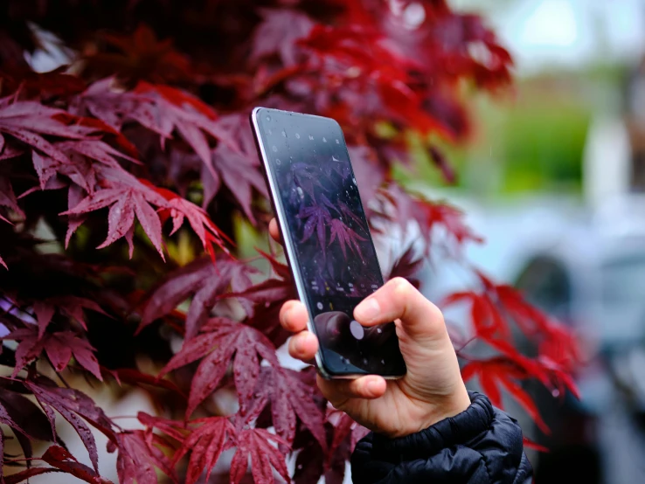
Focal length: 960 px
Find the distance between the smartphone and the camera. Report lengths in mm. about 550 millimetres
In the real world, how long is the smartphone? Report lengths in mm. about 154 millimetres
Quick check: width of the red maple leaf @ 220,356? Report lengths in mm. about 67 millimetres
So how far is the smartphone @ 327,238 from the red maple leaf @ 220,356? Report lengths in mm. about 96 millimetres
depth of the red maple leaf @ 220,356
Report lengths in mm. about 570 millimetres
